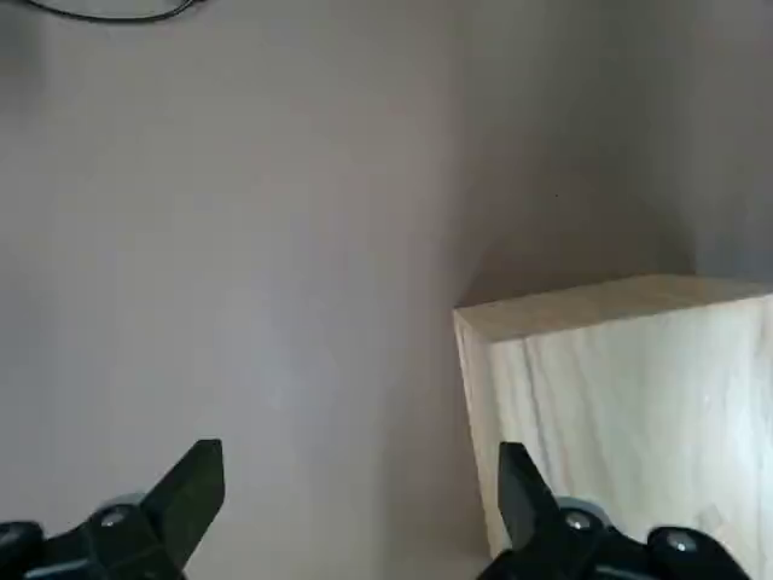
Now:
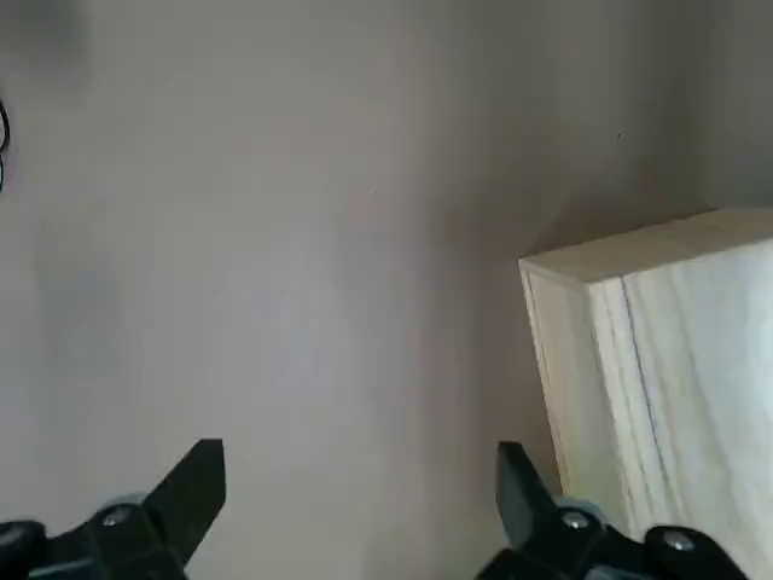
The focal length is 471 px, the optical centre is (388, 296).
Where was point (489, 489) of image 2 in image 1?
[414, 541]
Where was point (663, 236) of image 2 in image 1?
[588, 297]
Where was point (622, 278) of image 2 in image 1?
[524, 341]
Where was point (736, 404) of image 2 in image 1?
[636, 475]
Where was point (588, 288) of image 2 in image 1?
[492, 348]
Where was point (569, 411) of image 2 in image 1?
[488, 467]
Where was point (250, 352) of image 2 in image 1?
[179, 383]
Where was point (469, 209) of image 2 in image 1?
[406, 256]
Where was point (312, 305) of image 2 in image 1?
[244, 340]
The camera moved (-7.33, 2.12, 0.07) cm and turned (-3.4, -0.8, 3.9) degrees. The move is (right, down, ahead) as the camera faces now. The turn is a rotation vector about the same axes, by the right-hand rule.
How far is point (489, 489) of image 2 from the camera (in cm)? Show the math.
In image 1: (414, 541)
Lens distortion: small
Without the rotation = (414, 541) rotated by (3.4, 0.8, -3.9) degrees = (435, 504)
Disparity in x = 435 - 489 = -54 px
Pixels from centre = 435 - 388 = 47 px
Depth = (focal length * move right - pixels from centre * move ahead) / disparity = (471 * (-7.33) - 47 * 0.07) / (-54) = (-3452.43 - 3.29) / (-54) = -3455.72 / (-54) = 64.0 cm
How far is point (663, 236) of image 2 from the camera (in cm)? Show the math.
In image 1: (588, 297)
Lens distortion: small
Without the rotation = (588, 297) rotated by (3.4, 0.8, -3.9) degrees = (595, 255)
Disparity in x = 595 - 663 = -68 px
Pixels from centre = 595 - 388 = 207 px
Depth = (focal length * move right - pixels from centre * move ahead) / disparity = (471 * (-7.33) - 207 * 0.07) / (-68) = (-3452.43 - 14.49) / (-68) = -3466.92 / (-68) = 51.0 cm
